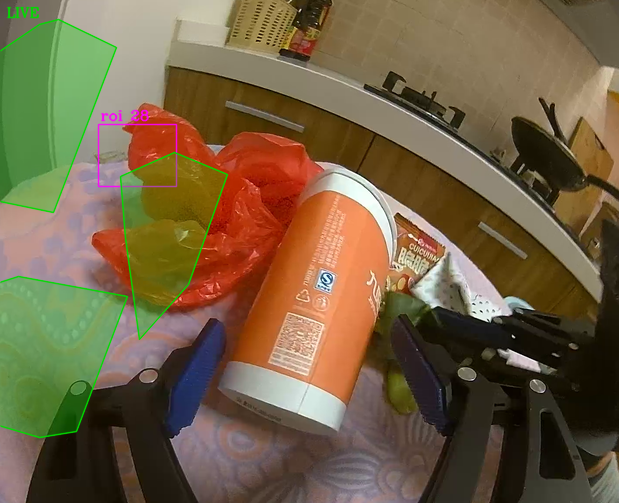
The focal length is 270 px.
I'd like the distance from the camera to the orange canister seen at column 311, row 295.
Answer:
The range from the camera to the orange canister seen at column 311, row 295 is 9.9 cm.
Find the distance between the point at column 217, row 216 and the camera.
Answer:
Relative to the camera, the point at column 217, row 216 sits at a depth of 12.8 cm.
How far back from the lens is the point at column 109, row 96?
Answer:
From the lens, the point at column 109, row 96 is about 27.3 cm away.
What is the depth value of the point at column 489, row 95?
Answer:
The distance between the lens and the point at column 489, row 95 is 67.2 cm.
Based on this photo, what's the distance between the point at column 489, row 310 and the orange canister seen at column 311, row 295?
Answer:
The distance of the point at column 489, row 310 from the orange canister seen at column 311, row 295 is about 17.5 cm.
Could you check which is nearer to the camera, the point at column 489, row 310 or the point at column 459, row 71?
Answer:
Of the point at column 489, row 310 and the point at column 459, row 71, the one in front from the camera's view is the point at column 489, row 310.
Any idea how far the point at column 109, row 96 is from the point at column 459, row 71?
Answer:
distance from the point at column 109, row 96 to the point at column 459, row 71 is roughly 99.2 cm
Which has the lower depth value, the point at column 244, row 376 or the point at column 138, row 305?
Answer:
In this photo, of the point at column 244, row 376 and the point at column 138, row 305, the one closer to the camera is the point at column 244, row 376.
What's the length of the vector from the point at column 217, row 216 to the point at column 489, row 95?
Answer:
Straight-line distance, the point at column 217, row 216 to the point at column 489, row 95: 102.9 cm.
